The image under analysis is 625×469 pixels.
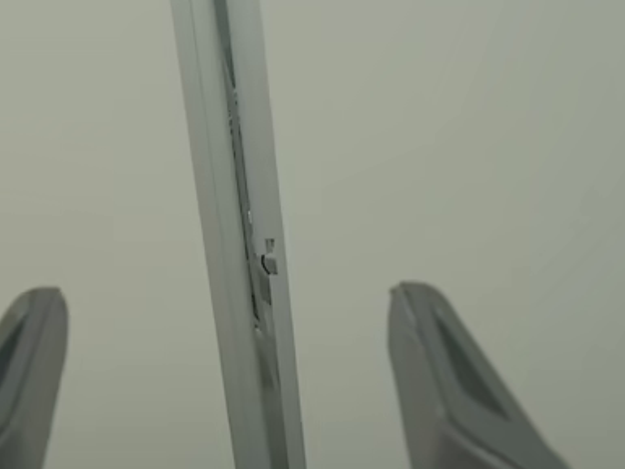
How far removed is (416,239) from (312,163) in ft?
0.37

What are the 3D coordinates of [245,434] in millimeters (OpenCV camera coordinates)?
(-69, 197, 792)

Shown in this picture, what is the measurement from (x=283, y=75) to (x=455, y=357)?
0.63 m

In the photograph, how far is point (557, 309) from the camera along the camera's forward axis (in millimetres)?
702

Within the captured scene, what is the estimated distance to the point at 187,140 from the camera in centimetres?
72.4

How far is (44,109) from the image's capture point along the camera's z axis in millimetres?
743

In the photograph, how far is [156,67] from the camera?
28.06 inches

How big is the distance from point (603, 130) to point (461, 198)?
0.12m

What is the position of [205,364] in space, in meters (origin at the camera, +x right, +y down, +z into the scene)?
(-0.107, 0.126, 0.778)

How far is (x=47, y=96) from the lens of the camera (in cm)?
73.9

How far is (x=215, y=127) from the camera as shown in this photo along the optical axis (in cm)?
71.9

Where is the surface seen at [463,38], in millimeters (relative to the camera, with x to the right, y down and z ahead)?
(117, -158, 664)

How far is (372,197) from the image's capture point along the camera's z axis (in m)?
0.71

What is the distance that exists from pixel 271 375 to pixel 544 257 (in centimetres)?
27.3

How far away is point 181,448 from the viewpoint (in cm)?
80.6

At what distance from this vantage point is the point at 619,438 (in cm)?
71.8
